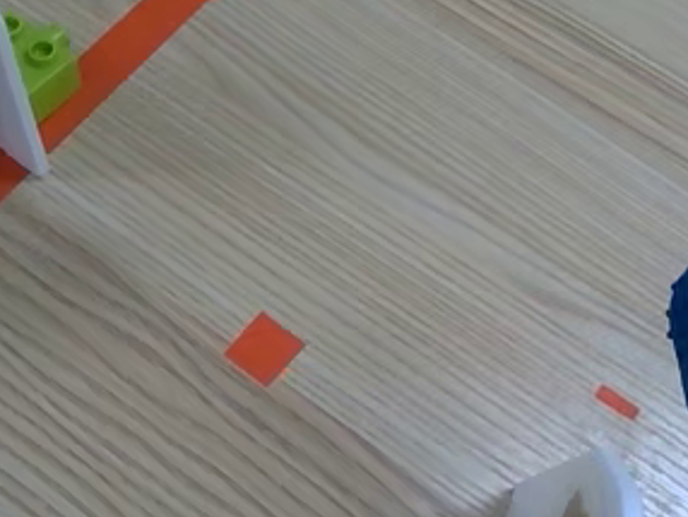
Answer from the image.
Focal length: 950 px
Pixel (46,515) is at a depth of 298 millimeters.
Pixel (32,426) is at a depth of 308 millimeters.
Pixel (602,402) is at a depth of 332 millimeters.
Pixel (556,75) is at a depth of 383 millimeters.
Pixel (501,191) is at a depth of 360 millimeters.
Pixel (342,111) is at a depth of 366 millimeters.
